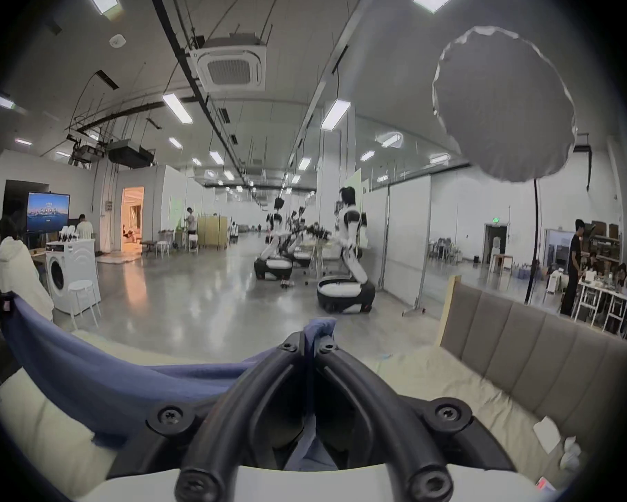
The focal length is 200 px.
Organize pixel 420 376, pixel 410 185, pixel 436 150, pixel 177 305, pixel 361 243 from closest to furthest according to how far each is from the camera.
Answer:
pixel 420 376 < pixel 177 305 < pixel 410 185 < pixel 361 243 < pixel 436 150

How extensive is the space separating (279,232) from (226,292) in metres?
1.44

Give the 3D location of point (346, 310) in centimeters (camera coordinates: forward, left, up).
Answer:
(227.8, -39.7, -72.1)

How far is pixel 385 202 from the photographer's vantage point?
10.241ft

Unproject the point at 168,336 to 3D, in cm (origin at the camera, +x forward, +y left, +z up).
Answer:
(141.2, 136.7, -80.5)

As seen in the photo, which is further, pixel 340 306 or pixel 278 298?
pixel 278 298

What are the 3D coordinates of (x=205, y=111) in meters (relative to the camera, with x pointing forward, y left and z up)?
(3.293, 2.431, 3.190)

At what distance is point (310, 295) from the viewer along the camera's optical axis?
2.94m

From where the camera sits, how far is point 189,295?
2.51 metres

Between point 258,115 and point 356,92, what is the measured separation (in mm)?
3586

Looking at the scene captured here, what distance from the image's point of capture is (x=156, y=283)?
9.093 feet

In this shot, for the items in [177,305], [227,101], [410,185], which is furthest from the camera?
[227,101]

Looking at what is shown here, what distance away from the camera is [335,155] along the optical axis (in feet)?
18.96

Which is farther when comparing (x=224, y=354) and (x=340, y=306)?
(x=340, y=306)

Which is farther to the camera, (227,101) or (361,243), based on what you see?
(227,101)

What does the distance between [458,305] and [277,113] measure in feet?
24.74

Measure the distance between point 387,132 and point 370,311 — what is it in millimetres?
7346

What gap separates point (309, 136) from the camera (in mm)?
6481

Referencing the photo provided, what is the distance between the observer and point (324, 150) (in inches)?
226.03

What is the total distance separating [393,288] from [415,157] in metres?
7.90

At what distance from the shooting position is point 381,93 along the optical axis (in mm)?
4384

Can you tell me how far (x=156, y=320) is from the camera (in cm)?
162.4

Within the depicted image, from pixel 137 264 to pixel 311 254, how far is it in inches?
185.12
